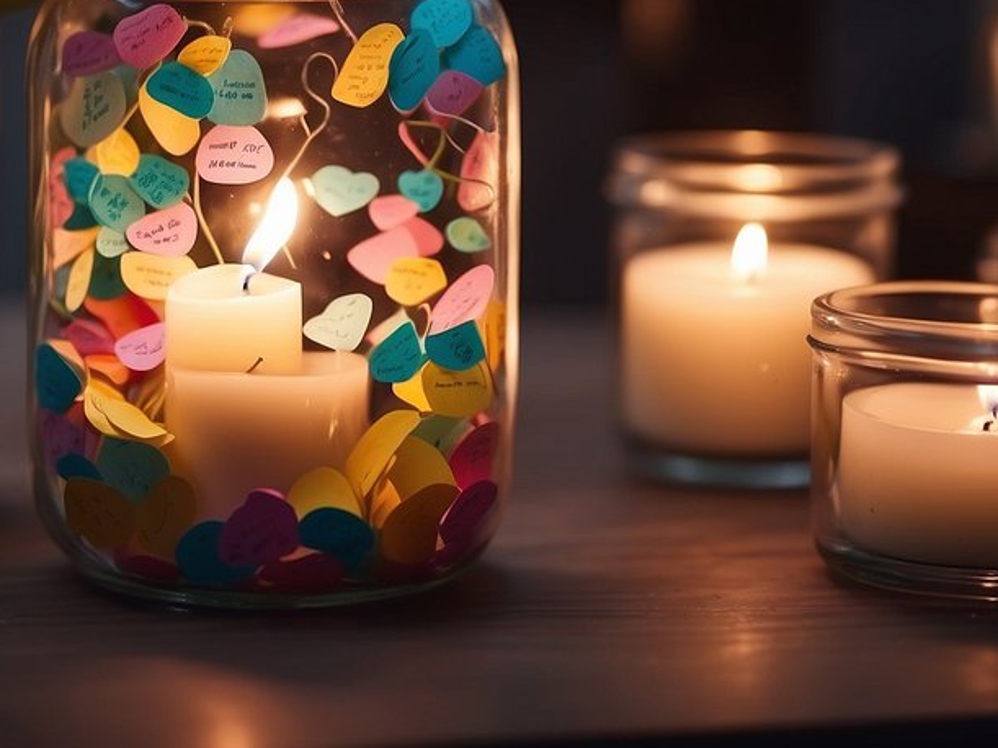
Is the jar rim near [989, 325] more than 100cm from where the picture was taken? Nope.
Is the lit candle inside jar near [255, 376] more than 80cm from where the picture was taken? Nope.
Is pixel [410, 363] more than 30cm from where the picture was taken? Yep.
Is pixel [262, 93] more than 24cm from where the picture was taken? Yep.
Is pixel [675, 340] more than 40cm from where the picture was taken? Yep.
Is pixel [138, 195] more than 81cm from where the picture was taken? Nope.
